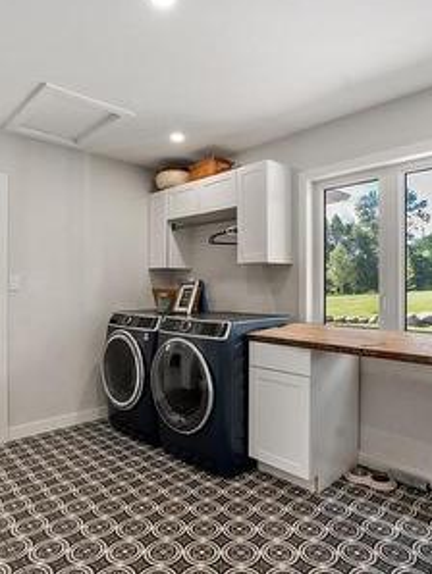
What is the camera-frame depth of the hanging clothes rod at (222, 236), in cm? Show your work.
Opposite edges: (207, 239), (237, 239)
True size across the line of sight ≈ 25.7 cm
Size in pixels = 237 − 207 = 30 px
Focal length ≈ 390 px
Depth = focal length × true size ÷ size in pixels = 390 × 25.7 ÷ 30 = 334.1 cm
